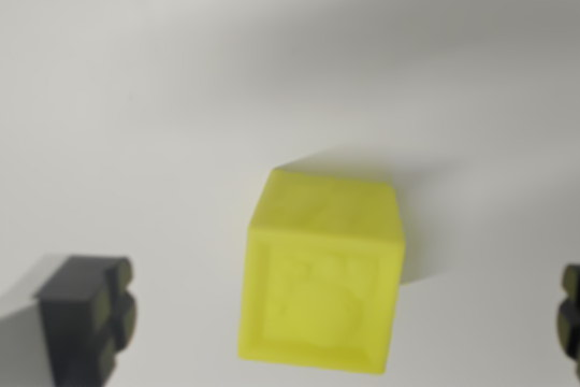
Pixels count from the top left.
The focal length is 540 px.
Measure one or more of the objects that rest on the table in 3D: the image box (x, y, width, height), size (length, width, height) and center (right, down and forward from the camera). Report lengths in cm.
1. yellow cube: [238, 169, 167, 204]; [5.4, 5.4, 5.5]; [1.4, 2.6, 22.2] cm

